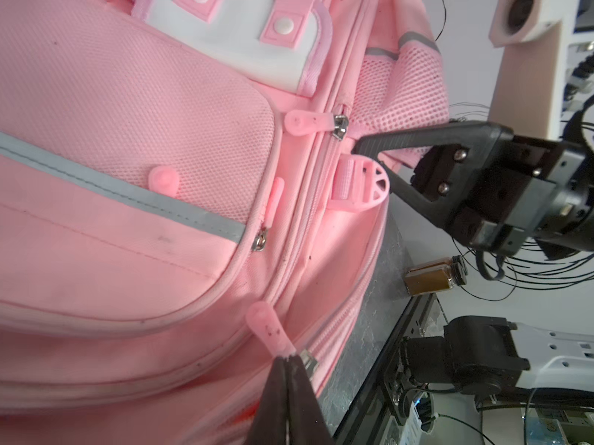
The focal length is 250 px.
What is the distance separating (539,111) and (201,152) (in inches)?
7.66

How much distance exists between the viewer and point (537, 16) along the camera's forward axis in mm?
142

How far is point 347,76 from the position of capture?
0.540ft

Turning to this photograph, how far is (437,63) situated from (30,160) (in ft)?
0.733

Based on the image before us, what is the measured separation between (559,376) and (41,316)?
1.557ft

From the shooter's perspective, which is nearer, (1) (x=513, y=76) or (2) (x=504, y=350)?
(1) (x=513, y=76)

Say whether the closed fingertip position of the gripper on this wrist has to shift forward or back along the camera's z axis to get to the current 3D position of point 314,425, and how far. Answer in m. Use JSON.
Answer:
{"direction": "back", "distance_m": 0.033}

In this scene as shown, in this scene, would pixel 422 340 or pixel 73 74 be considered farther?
pixel 422 340

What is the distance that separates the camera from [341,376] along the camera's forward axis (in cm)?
30.6

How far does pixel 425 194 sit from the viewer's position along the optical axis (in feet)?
0.573

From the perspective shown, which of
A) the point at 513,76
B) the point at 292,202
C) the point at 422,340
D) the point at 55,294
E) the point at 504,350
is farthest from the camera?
the point at 422,340

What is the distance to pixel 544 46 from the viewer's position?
15.1 centimetres

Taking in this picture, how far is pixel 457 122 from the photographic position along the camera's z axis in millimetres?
161

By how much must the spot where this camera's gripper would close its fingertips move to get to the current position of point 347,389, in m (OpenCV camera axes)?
(0.066, 0.141, 0.212)

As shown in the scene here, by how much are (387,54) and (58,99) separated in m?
0.189

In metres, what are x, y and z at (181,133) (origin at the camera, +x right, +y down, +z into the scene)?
(-0.056, -0.040, 0.118)

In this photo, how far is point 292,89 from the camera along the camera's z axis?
0.521 feet

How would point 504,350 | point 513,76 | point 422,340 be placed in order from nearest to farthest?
1. point 513,76
2. point 504,350
3. point 422,340

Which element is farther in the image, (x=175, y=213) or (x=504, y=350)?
(x=504, y=350)

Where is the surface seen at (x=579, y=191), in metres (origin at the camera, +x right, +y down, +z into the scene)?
(0.158, -0.016, 0.147)

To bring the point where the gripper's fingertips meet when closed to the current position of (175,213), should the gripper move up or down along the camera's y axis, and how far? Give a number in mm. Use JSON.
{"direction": "up", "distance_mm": 55}

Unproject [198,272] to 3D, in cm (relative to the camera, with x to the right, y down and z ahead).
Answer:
(-4.5, 2.1, 11.0)

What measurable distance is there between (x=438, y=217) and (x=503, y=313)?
613mm

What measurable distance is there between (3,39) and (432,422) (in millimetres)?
612

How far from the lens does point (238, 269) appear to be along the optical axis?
11.7cm

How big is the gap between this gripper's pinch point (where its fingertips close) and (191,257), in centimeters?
5.9

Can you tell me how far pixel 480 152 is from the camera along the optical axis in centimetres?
15.5
